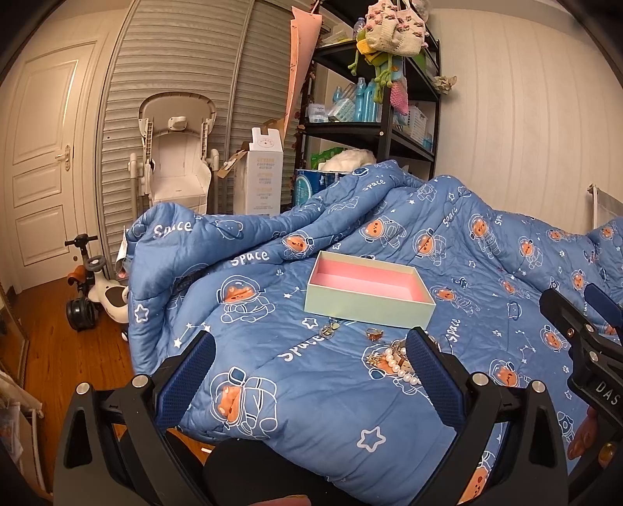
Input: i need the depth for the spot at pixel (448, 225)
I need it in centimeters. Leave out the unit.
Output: 56.5
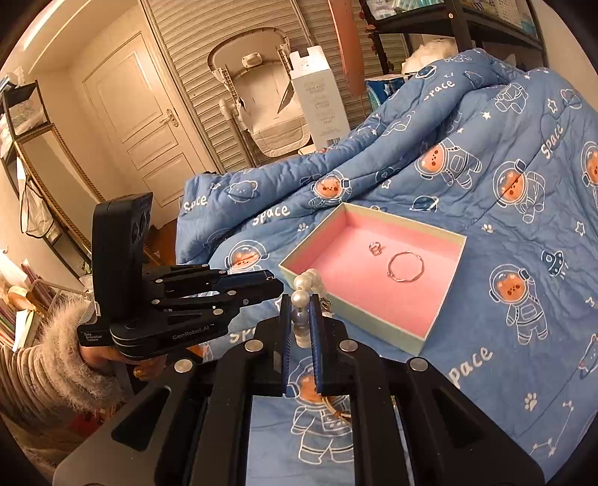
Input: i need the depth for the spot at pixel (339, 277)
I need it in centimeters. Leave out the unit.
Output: 31.4
